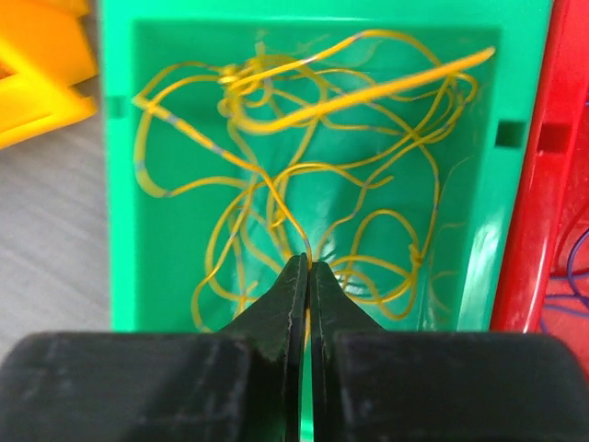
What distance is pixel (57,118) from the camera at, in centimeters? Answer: 18.5
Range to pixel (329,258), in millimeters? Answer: 193
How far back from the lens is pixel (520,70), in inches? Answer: 3.6
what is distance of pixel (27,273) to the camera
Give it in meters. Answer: 0.251
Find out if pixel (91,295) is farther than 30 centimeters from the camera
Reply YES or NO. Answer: NO
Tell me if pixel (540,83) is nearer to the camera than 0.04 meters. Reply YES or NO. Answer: NO
